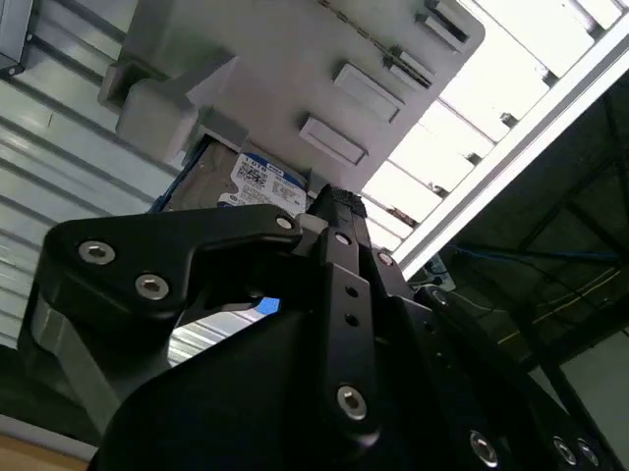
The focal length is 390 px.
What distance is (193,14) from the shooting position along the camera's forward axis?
0.881 ft

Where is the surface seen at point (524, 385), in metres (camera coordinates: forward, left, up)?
(0.094, -0.052, -0.037)

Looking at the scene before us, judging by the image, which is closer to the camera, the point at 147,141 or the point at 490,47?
the point at 147,141

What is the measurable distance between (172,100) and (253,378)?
0.143 m

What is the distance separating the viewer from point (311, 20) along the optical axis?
27.0 cm

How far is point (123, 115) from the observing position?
174 millimetres

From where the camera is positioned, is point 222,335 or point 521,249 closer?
point 222,335

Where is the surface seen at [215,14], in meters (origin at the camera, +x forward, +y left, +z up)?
(0.268, 0.067, 0.153)

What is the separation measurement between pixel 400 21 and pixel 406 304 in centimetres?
24.0

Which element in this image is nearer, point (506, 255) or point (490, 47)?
point (490, 47)

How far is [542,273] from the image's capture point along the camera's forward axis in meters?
1.361

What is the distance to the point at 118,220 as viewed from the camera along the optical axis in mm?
81

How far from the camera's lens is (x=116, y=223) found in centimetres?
8.0

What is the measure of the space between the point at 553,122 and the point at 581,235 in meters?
1.161

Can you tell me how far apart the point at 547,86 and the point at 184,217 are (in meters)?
0.315

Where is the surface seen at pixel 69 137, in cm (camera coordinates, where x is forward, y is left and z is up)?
(32.7, 20.6, 8.1)

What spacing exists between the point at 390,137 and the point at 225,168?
13.6 cm

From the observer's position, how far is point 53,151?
0.334 meters

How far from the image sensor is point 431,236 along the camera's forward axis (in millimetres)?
375

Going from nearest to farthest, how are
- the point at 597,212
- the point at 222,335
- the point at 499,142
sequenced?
the point at 499,142 → the point at 222,335 → the point at 597,212

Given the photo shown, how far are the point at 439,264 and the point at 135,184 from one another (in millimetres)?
1175

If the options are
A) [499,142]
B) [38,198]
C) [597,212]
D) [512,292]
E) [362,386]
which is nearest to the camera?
[362,386]

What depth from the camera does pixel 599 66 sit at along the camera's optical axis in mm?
289
